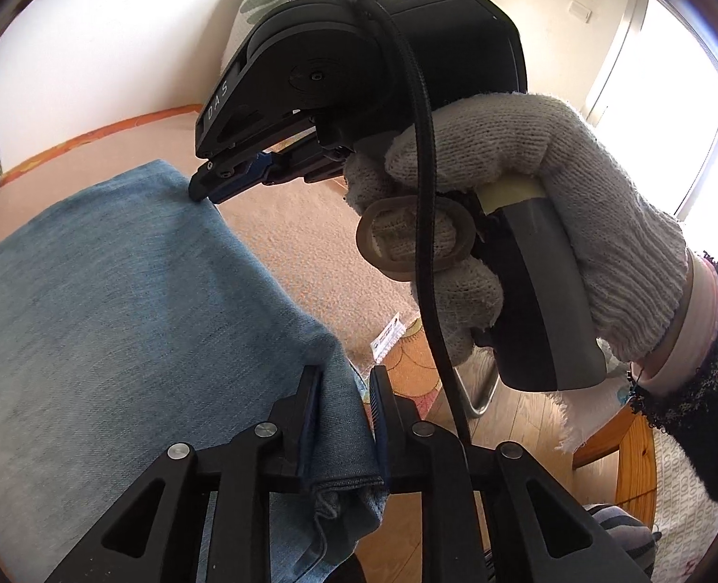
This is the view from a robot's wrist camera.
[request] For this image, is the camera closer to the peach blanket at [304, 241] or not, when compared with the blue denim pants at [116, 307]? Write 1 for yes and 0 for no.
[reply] 0
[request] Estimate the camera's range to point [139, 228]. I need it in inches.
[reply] That's 5.9 inches.
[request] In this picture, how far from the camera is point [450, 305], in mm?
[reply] 77 millimetres or so.
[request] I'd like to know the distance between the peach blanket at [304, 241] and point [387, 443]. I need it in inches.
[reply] Roughly 8.2 inches in a straight line.
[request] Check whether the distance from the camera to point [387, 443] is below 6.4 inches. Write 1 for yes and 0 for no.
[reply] 1
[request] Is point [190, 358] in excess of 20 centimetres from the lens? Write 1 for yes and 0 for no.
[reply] 0
